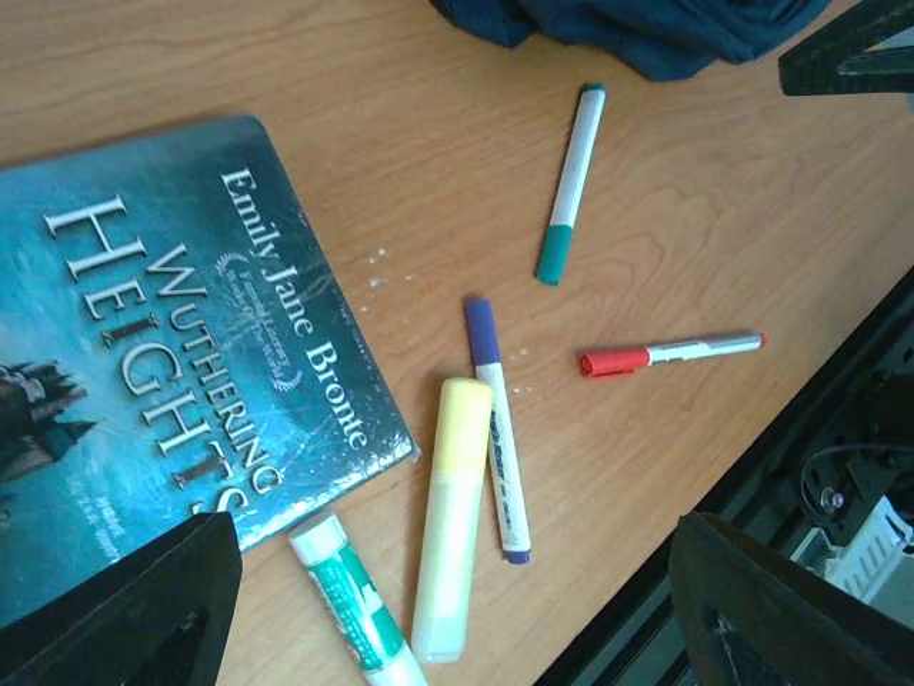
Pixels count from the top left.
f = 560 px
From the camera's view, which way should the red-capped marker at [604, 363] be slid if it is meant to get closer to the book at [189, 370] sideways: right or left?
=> left
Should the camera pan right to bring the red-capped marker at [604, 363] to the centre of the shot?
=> yes
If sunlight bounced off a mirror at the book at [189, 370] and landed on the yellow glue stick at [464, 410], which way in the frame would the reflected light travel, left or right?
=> right
